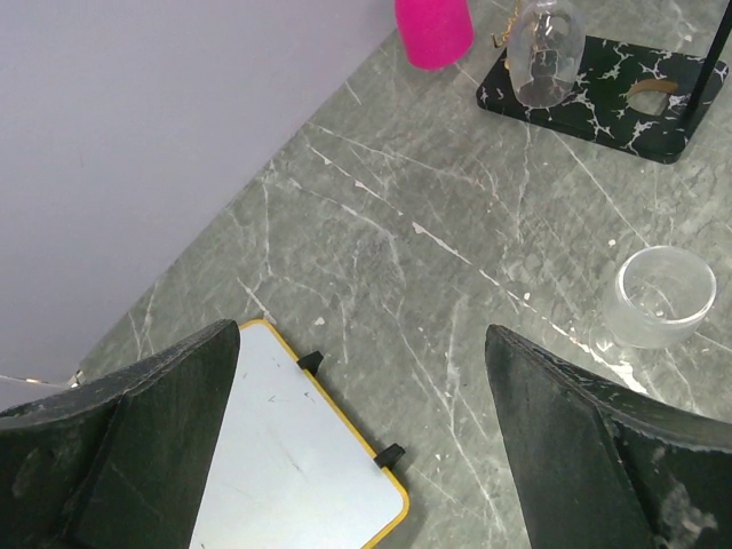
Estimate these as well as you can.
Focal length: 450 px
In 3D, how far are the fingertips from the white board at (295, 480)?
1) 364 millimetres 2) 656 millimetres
1)
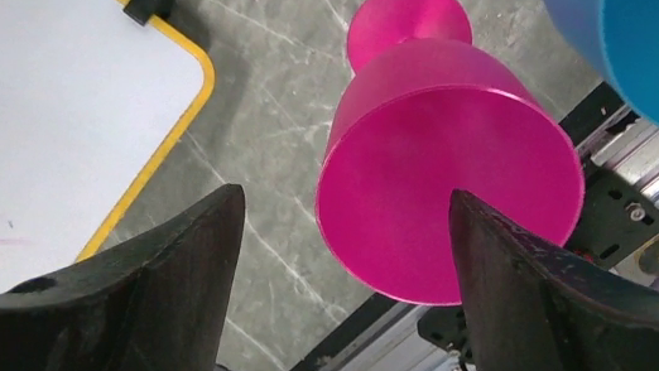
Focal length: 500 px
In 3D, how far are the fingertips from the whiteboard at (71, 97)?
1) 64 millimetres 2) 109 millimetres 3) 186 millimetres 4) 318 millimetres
3)
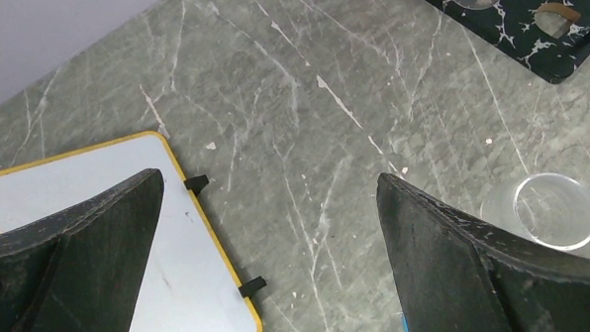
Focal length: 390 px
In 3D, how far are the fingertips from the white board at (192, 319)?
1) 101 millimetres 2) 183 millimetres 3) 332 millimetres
3)
